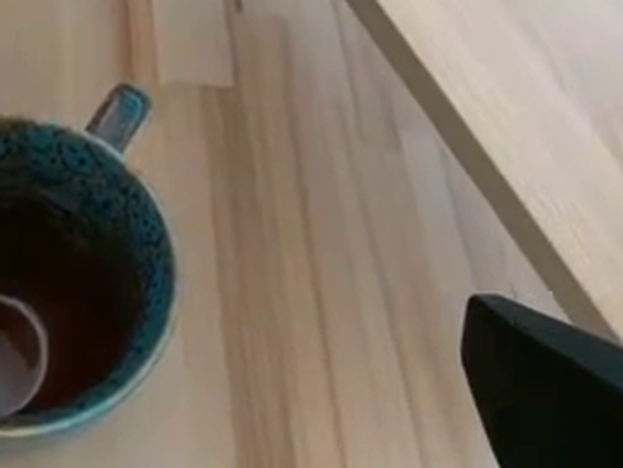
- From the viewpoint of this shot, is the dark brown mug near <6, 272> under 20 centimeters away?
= no
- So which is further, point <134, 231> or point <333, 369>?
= point <333, 369>
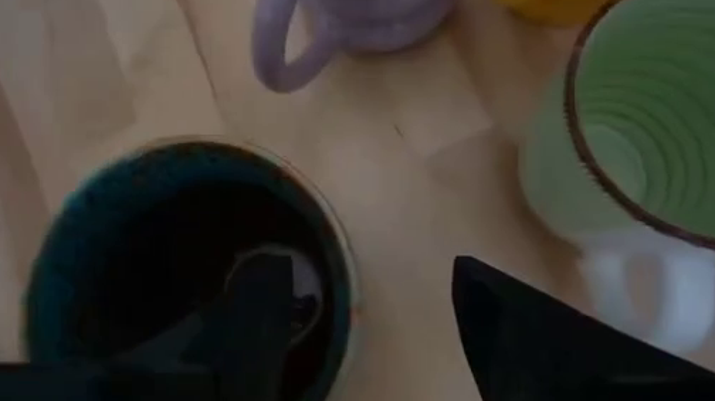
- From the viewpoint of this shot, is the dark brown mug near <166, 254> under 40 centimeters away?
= yes
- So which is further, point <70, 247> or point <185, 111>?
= point <185, 111>
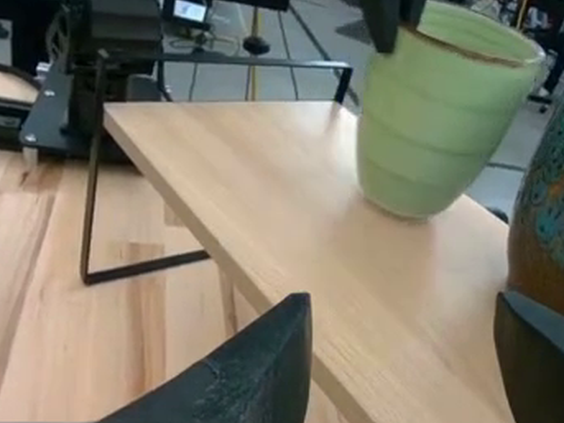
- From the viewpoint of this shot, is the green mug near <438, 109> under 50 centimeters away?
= yes
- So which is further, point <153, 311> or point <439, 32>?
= point <153, 311>
